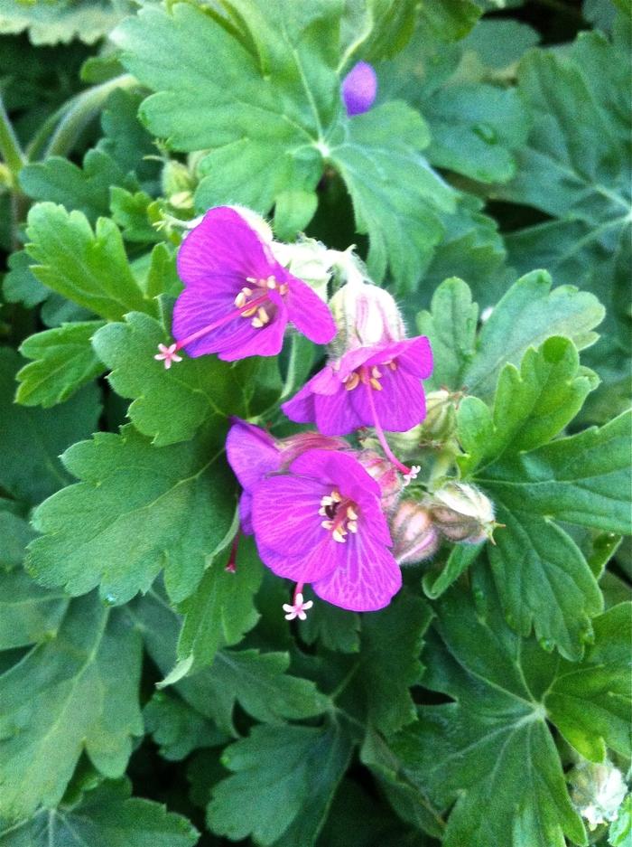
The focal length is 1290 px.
Measured from the camera, the closer of the surface at (224, 663) and the flower cluster at pixel (350, 394) is the flower cluster at pixel (350, 394).
Along the camera's viewing axis, the magenta flower at pixel (237, 295) is 18 centimeters out.
The camera depth at the flower petal at pixel (223, 253) is 17 centimeters.
Checking the surface at (313, 311) against the surface at (538, 312), the farther from the camera turns out to be the surface at (538, 312).
